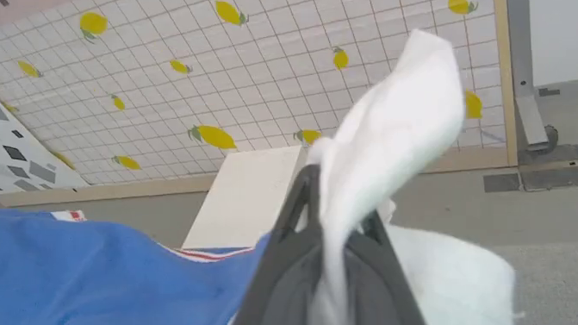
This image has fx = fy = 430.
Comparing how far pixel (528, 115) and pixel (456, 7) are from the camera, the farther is pixel (528, 115).
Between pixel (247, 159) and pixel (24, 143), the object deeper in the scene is pixel (24, 143).
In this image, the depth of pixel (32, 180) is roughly 146.6 cm.
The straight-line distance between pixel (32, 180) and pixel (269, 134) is 93.3 cm.
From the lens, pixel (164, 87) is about 99.0 cm away.
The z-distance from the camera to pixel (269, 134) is 102.2 cm.
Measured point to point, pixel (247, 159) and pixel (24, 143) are 73.2 cm apart.
